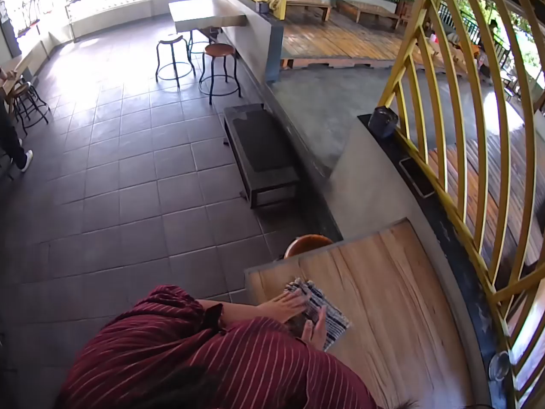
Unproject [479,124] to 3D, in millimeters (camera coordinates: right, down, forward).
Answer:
(679, -245, 624)

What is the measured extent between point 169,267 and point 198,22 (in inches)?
76.97

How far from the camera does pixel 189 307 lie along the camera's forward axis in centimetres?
34.7

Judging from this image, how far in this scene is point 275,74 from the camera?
193.3 centimetres

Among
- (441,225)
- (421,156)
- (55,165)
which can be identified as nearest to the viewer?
(441,225)

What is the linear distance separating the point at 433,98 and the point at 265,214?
126.0 centimetres

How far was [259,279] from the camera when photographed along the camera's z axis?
2.308ft

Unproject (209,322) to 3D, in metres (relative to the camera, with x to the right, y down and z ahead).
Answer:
(-0.076, 0.151, 0.304)

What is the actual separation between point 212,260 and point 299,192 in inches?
28.19

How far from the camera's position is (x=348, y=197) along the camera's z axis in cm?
126.7

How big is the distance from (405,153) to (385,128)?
0.131 m

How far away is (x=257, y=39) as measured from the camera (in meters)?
1.794

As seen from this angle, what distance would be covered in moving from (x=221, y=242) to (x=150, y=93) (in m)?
1.906

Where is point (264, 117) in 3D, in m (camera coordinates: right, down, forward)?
(-0.049, -0.654, 1.920)

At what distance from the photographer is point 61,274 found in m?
1.245

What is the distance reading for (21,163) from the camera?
1618mm

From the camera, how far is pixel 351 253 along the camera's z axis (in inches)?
30.95

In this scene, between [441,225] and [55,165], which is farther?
[55,165]

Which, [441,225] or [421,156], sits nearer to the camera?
[441,225]

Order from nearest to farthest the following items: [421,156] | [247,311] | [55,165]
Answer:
[247,311], [421,156], [55,165]

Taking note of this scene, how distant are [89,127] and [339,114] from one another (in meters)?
2.271

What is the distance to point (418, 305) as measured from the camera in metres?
0.721
